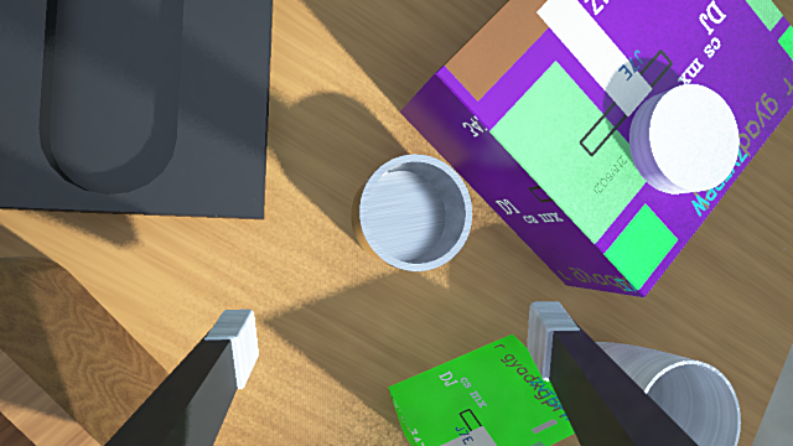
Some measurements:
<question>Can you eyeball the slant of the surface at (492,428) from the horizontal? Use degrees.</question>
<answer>68</answer>
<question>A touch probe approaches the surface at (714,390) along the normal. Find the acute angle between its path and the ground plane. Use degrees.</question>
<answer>0</answer>
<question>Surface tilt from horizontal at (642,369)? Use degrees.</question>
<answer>89</answer>
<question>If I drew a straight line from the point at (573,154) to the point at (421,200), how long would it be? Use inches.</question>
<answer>2</answer>
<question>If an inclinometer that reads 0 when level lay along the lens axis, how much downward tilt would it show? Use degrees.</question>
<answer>76</answer>
